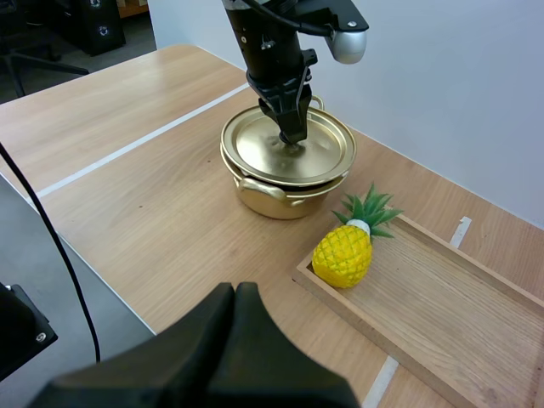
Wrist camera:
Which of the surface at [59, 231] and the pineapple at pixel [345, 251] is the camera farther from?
The surface at [59, 231].
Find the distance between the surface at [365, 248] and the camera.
Approximately 33.8 centimeters.
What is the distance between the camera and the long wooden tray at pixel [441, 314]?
Approximately 35.9 centimeters.
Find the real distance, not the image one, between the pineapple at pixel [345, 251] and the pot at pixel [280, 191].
Approximately 9.0 centimeters.
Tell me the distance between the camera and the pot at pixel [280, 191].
Approximately 34.7 centimeters.
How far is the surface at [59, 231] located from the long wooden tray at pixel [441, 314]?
Approximately 44.8 centimeters.
